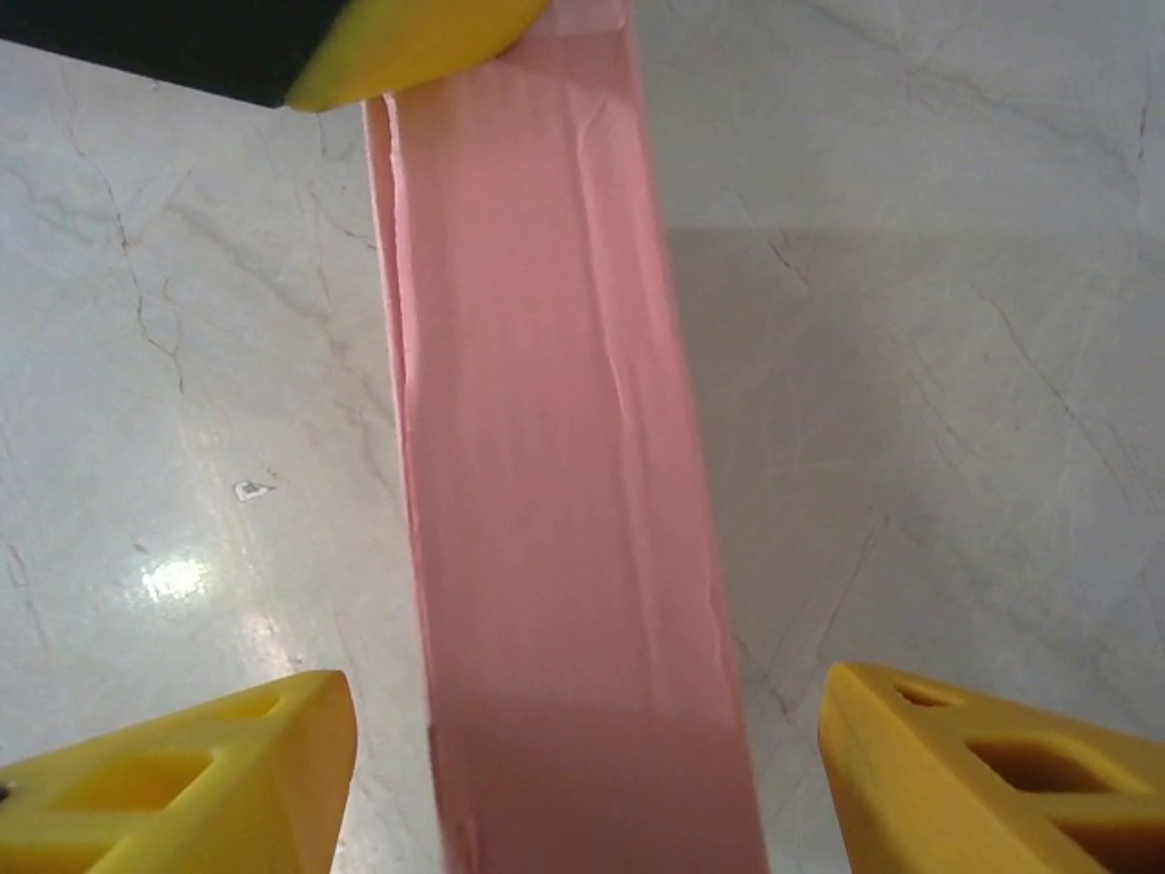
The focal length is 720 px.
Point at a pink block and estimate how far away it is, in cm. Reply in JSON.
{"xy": [592, 751], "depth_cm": 9.1}
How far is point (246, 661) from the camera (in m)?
0.197
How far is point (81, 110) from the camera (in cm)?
22.7
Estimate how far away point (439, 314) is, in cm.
10.2
